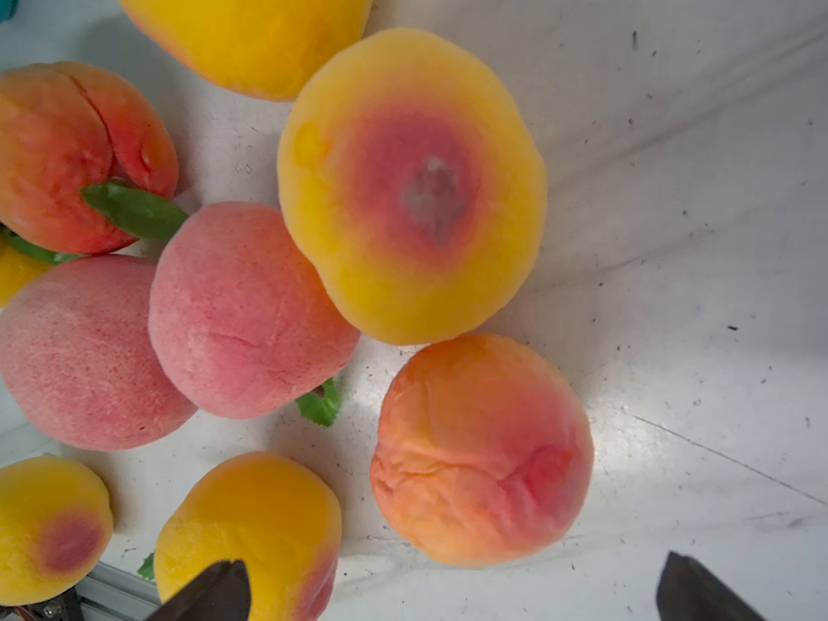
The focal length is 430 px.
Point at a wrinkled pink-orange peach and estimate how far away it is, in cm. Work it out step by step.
Pixel: (55, 127)
Edges: (5, 224), (128, 82)
Size in the image = √((128 - 5)² + (224 - 82)²) = 188 px
True size ≈ 6.7 cm
Distance = focal length · true size / size in the image = 430 · 6.7 / 188 = 15.3 cm
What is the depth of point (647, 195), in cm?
13.9
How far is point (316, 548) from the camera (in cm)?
18.2
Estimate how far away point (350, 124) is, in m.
0.093
